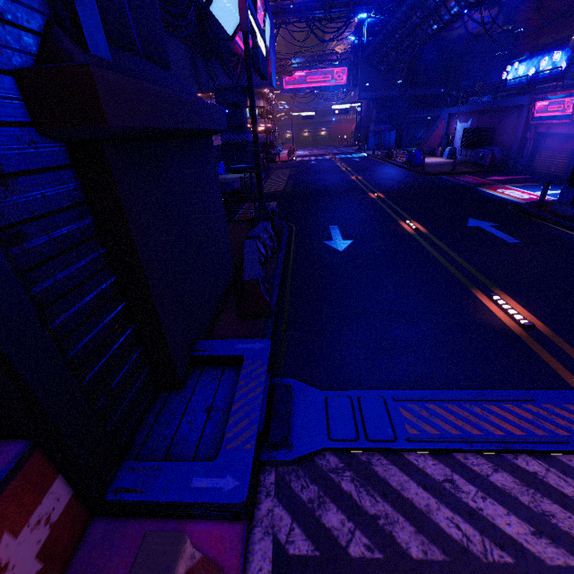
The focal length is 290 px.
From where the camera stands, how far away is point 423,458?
3.46 meters

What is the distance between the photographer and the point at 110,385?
10.9 ft

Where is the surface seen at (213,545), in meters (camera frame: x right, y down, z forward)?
(-0.70, 2.46, 2.73)

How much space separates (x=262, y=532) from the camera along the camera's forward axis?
2.92 metres

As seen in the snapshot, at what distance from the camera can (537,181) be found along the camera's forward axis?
17.7 meters

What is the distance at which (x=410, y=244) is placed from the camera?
9664mm

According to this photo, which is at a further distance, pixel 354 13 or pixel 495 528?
pixel 354 13

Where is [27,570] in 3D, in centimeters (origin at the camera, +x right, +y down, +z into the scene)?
(-207, 226, 229)

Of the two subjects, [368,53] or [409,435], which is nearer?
[409,435]

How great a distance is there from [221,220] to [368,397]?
4.84m

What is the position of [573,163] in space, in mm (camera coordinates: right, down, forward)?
(16396, -7056, 16422)

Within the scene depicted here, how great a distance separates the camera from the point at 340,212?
1398 cm

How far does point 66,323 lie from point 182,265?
1.96 meters

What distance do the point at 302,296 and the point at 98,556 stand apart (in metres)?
5.36

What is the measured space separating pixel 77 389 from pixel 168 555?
61.0 inches

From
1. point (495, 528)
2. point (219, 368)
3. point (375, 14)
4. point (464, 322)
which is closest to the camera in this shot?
point (495, 528)

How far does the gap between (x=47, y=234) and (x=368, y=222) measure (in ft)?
37.0

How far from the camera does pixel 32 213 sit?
2.45 meters

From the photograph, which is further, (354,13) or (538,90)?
(354,13)

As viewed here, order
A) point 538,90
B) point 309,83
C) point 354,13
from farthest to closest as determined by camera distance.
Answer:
point 309,83 → point 354,13 → point 538,90

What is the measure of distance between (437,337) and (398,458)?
2659 mm

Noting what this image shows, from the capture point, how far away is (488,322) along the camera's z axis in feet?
18.7

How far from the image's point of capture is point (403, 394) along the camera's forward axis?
166 inches
